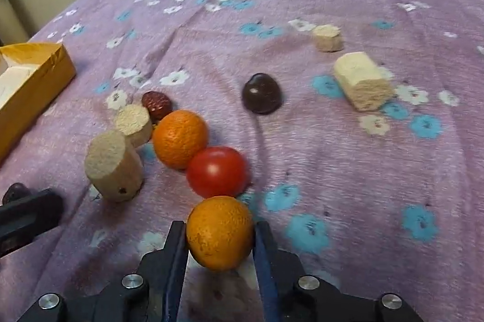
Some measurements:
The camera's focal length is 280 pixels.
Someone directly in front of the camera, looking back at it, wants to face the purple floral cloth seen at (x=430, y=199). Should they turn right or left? left
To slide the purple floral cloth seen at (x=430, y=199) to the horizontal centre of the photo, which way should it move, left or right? left
